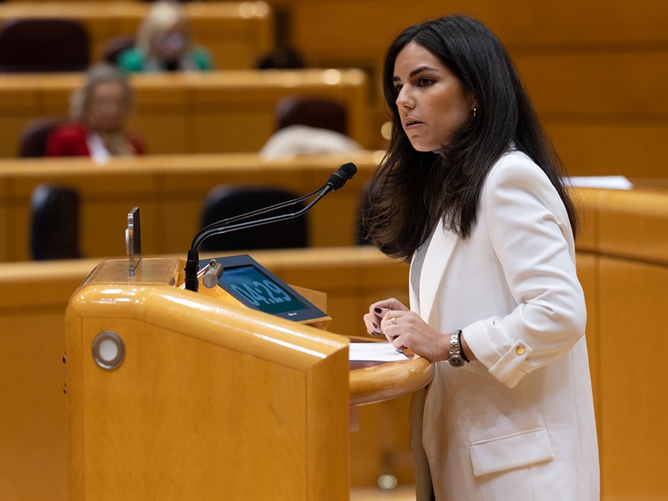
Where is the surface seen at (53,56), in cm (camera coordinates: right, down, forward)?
(-161, -112, 1307)

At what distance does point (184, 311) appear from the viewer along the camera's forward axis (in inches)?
108

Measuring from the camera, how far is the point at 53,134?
32.9ft

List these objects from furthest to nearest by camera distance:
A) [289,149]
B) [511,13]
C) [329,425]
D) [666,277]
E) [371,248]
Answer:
[511,13] > [289,149] > [371,248] > [666,277] > [329,425]

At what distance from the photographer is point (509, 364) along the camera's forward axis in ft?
9.61

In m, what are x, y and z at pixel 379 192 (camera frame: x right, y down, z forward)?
(0.07, -0.09, 3.55)

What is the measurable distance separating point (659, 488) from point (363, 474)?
1.94m

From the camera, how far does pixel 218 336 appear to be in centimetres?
270

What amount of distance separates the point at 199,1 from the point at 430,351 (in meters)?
13.3

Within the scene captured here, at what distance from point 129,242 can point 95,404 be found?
302mm

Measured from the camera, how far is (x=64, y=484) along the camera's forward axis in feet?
21.0

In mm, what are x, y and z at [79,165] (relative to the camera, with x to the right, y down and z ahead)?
(-948, -315, 8443)

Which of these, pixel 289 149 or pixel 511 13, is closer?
pixel 289 149

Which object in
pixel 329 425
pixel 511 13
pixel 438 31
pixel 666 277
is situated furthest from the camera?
pixel 511 13

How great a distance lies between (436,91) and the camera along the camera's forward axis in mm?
3067

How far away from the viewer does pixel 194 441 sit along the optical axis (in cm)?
276

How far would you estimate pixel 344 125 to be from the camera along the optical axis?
37.6 feet

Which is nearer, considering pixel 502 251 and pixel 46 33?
pixel 502 251

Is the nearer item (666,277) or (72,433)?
(72,433)

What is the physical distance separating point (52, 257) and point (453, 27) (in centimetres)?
453

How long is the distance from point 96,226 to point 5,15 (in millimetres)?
4993

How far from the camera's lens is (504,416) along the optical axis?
3102 mm

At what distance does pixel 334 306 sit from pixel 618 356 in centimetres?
179
